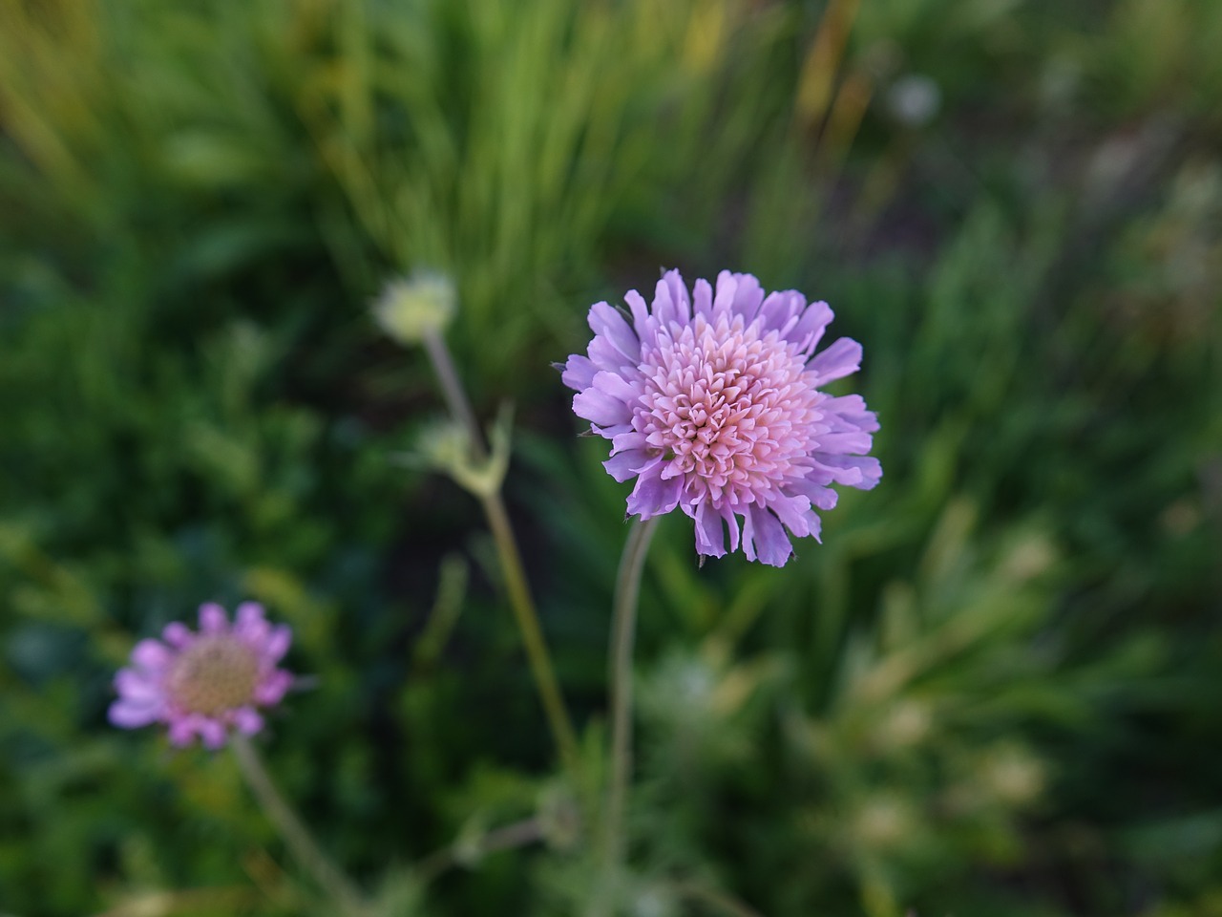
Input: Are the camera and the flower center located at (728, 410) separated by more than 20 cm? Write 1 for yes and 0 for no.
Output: 0
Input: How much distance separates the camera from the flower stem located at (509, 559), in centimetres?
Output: About 17.6 cm.
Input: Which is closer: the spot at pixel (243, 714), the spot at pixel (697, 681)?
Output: The spot at pixel (243, 714).
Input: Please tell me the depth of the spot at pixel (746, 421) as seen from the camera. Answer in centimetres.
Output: About 13.0 cm.
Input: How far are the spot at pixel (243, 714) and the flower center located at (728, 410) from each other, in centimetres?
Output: About 8.4 cm.
